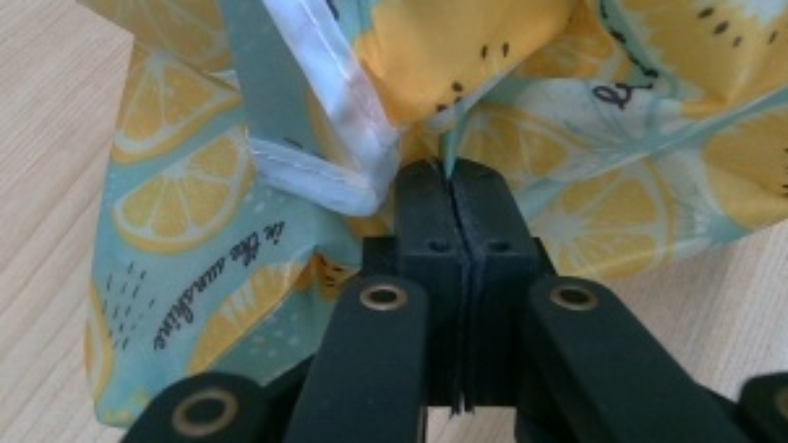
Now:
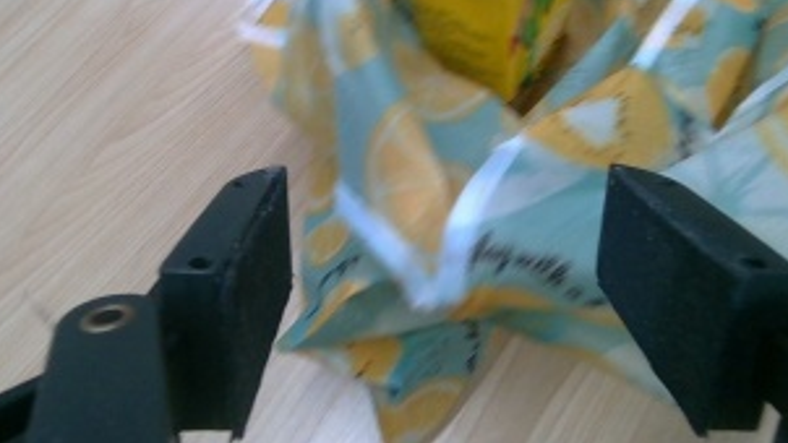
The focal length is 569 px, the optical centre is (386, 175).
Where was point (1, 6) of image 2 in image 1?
out of view
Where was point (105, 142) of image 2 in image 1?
out of view
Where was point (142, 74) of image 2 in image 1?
out of view
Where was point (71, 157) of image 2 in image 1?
out of view
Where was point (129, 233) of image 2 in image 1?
out of view
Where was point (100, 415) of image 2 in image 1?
on the gripper
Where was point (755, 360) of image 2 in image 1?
on the gripper
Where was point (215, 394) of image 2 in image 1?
on the gripper
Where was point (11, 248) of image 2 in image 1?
out of view
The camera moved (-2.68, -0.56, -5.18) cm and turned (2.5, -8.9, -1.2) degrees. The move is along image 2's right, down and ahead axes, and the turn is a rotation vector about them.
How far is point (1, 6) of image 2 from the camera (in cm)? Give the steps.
Same point in image 1: out of view, so can't triangulate
Estimated depth ≈ 36.2 cm
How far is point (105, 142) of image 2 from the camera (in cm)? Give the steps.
Same point in image 1: out of view, so can't triangulate
Estimated depth ≈ 29.9 cm
